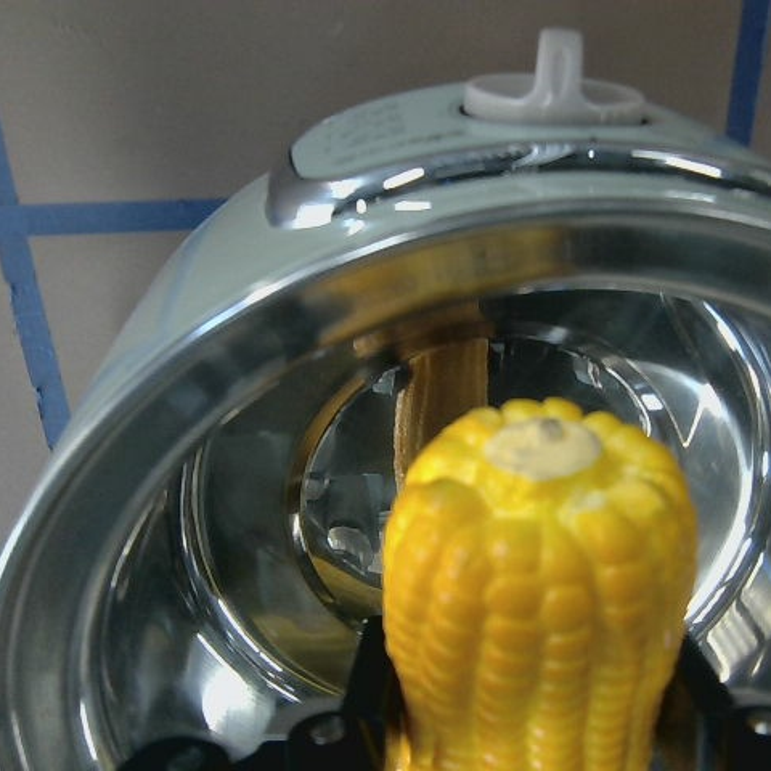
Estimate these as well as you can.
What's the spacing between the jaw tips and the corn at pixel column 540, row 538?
The corn at pixel column 540, row 538 is 57mm away.

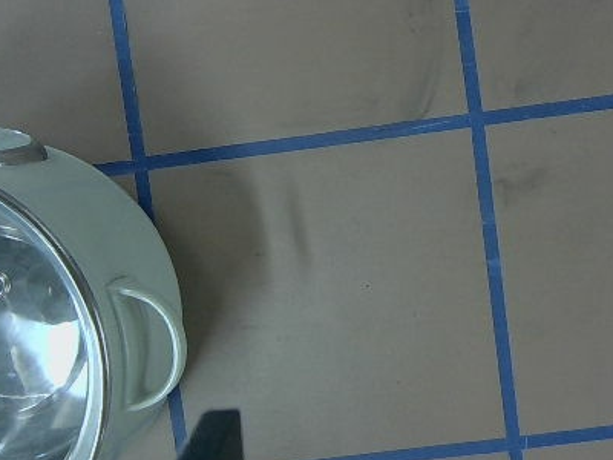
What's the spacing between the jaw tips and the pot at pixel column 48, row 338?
The pot at pixel column 48, row 338 is 352mm away.

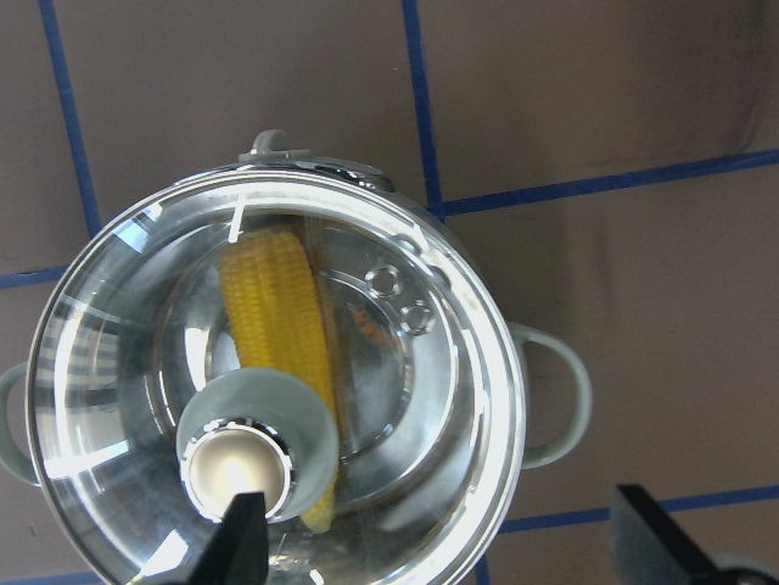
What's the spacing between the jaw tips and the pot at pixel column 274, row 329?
The pot at pixel column 274, row 329 is 168mm away.

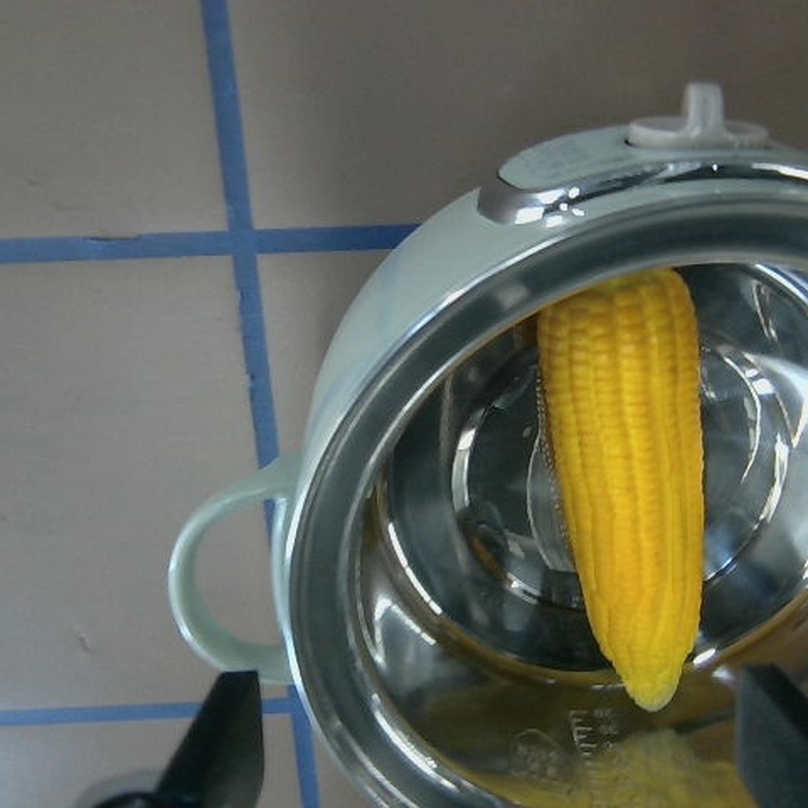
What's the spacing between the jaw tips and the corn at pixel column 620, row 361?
The corn at pixel column 620, row 361 is 116mm away.

